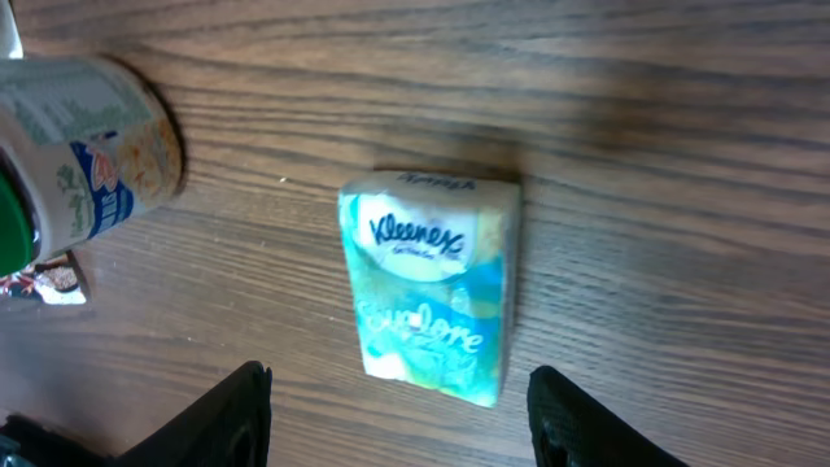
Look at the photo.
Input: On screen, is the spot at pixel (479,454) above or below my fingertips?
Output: below
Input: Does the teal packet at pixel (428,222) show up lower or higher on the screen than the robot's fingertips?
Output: higher
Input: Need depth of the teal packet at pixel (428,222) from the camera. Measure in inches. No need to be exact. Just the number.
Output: 5
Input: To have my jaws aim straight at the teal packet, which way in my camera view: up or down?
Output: up
